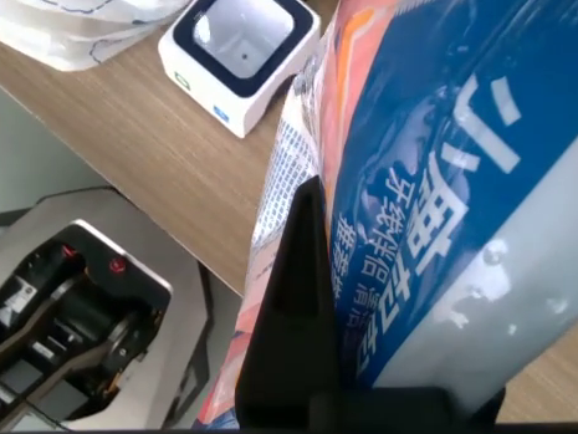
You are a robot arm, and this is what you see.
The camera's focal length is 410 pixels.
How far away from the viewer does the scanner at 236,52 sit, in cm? 33.3
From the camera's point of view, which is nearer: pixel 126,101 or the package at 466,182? package at 466,182
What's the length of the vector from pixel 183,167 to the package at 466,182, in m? 0.349
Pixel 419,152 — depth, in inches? 2.4
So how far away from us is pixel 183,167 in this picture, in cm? 37.9
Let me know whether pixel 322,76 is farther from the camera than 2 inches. Yes
